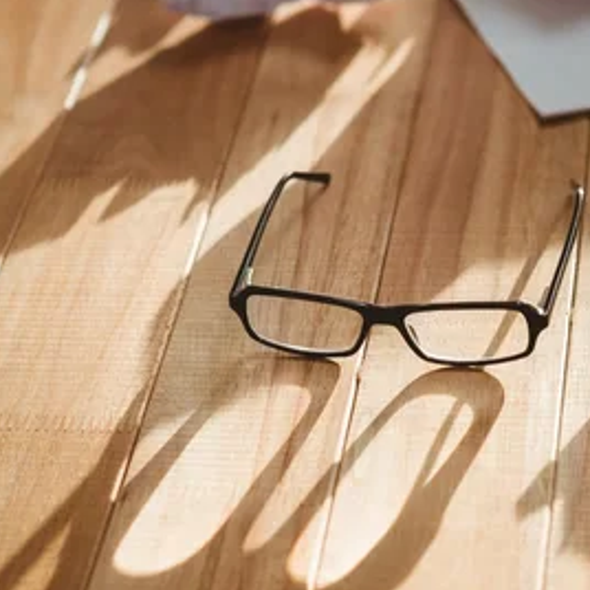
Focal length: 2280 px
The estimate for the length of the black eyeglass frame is 5.3 inches.
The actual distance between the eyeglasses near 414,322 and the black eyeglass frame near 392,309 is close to 1.4 inches.
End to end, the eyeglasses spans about 5.4 inches.
